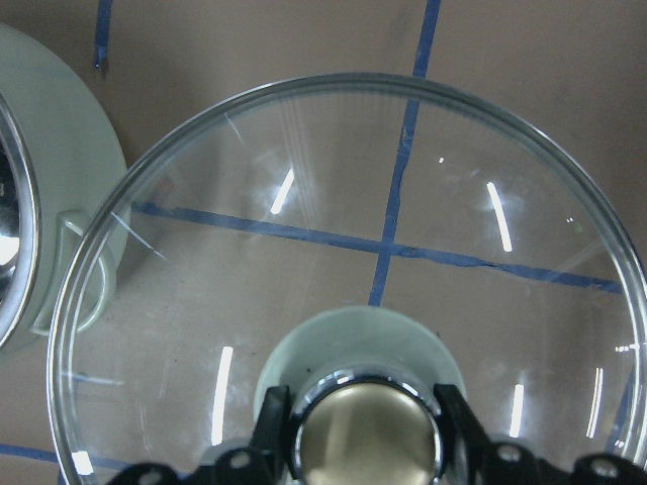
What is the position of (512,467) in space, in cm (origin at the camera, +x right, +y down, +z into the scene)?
(4.2, 5.0, 10.5)

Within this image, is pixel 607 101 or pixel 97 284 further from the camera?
pixel 607 101

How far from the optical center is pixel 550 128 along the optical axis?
36.4cm

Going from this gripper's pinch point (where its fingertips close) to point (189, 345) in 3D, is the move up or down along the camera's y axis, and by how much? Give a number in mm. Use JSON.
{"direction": "down", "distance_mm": 29}

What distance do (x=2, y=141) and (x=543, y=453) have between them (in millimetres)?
457

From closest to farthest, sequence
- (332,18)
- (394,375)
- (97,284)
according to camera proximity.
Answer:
(394,375)
(97,284)
(332,18)

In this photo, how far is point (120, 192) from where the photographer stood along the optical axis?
193mm

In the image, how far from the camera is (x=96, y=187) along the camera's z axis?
29.4 centimetres

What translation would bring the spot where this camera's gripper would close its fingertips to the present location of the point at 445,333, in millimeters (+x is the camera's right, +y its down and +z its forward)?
(89, 19, 235)

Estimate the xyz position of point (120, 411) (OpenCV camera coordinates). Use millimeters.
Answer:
(-158, 130, 362)

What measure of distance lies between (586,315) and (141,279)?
0.369 meters

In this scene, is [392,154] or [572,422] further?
[572,422]

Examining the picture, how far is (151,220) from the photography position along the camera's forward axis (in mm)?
382

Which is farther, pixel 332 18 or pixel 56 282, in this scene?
pixel 332 18

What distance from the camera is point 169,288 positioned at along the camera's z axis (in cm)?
39.4

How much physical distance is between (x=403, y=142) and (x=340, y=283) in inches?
4.87

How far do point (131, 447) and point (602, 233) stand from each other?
1.121 feet

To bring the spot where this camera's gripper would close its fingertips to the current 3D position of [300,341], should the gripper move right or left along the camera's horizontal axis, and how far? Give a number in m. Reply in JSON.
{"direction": "left", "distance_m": 0.020}

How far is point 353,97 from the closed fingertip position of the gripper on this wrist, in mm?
126

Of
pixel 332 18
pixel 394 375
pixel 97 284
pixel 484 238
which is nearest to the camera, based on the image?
pixel 394 375

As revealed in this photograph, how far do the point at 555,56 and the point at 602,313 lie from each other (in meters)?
0.206

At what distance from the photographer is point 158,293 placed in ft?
1.289

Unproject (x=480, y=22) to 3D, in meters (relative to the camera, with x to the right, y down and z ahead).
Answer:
(0.116, -0.165, 0.351)

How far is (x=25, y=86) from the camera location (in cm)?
25.6

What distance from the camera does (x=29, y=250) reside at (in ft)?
0.819

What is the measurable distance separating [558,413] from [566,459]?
0.040 m

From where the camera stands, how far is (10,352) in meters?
0.267
